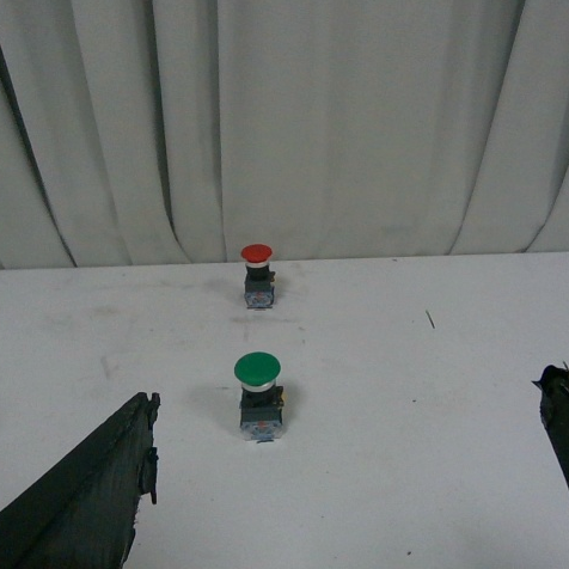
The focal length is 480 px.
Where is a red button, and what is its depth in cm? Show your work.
Location: (257, 252)
Endpoints: (242, 253), (271, 253)
Apparent size = 271 - 242 = 29 px
Actual size ≈ 3.6 cm
Distance from the camera = focal length × actual size / apparent size = 480 × 3.6 / 29 = 59.6 cm
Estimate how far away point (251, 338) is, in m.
0.550
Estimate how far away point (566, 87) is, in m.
0.554
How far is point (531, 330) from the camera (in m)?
0.549
